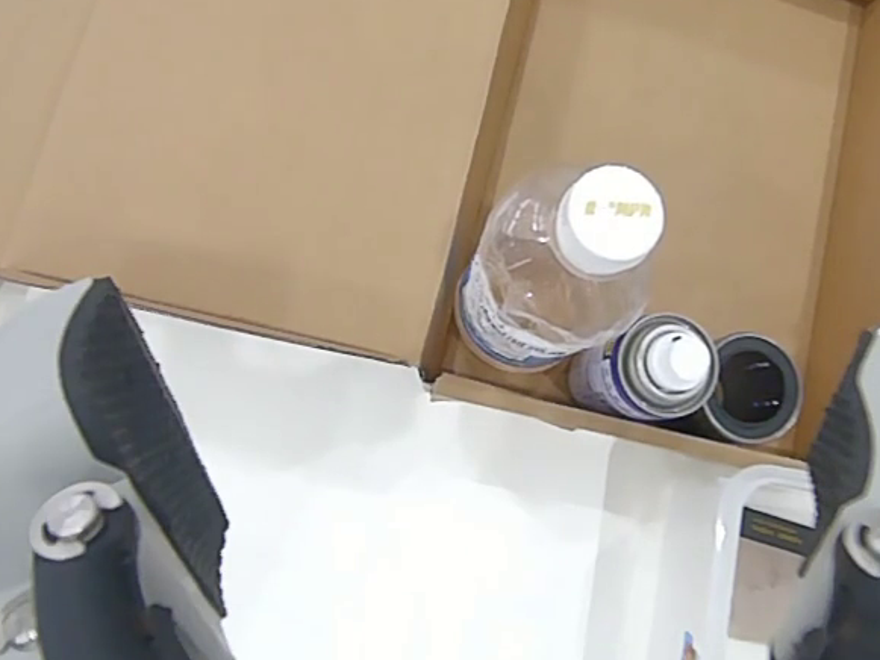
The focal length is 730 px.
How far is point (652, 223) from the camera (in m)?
0.213
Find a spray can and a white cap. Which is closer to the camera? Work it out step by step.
Spray can: at (655, 373), depth ≈ 29.8 cm
White cap: at (608, 212), depth ≈ 21.2 cm
Compare the depths: 21.2 < 29.8
Closer: white cap
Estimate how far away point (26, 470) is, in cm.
8.6
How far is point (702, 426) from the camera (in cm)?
33.9
